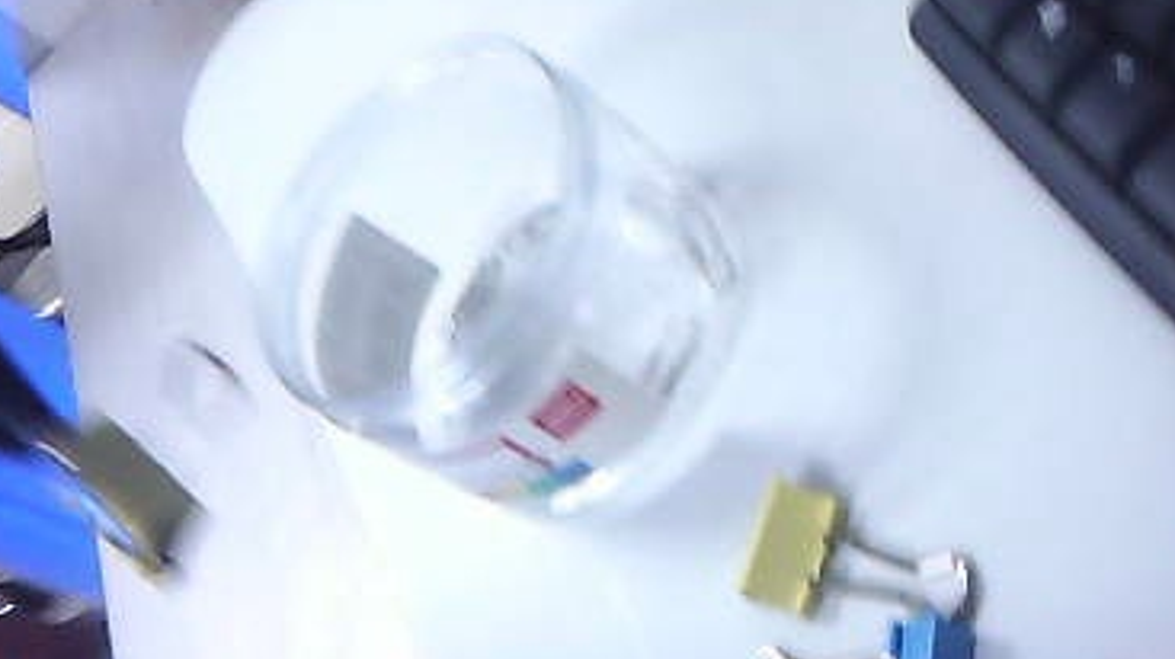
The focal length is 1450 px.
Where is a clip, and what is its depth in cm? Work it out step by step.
Position in the image: (795, 539)
Edges: (756, 535), (969, 605)
Span in the image = sqrt((969 - 756)**2 + (605 - 535)**2) = 224 px
Actual span ~ 4.7 cm
Depth = focal length * actual span / span in the image = 1450 * 4.7 / 224 = 30.4 cm
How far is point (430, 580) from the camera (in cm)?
37.3
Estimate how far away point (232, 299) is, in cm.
57.8
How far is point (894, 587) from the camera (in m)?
0.297
